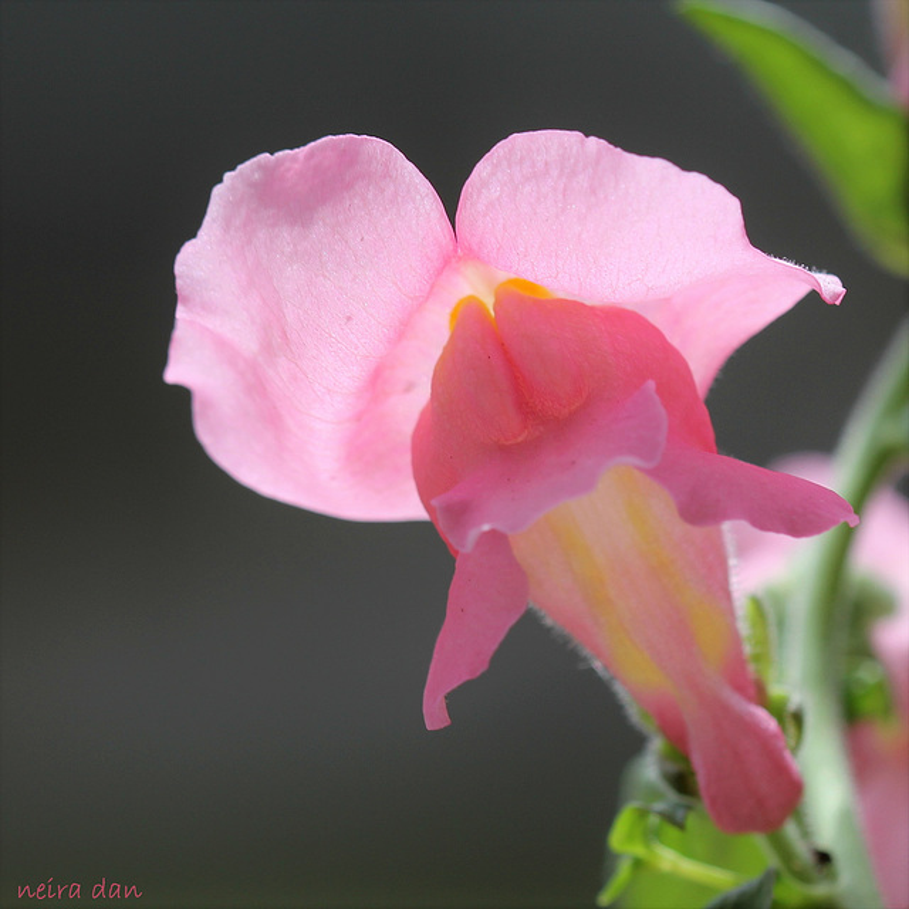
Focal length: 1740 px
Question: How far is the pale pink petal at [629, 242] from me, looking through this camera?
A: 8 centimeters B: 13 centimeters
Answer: A

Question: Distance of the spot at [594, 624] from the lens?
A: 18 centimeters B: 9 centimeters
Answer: B

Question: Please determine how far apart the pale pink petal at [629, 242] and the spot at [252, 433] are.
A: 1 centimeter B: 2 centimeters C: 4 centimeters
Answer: B

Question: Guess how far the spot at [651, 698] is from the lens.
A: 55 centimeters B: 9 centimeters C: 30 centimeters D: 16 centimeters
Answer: B

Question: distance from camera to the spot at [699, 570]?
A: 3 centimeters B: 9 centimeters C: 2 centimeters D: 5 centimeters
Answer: B

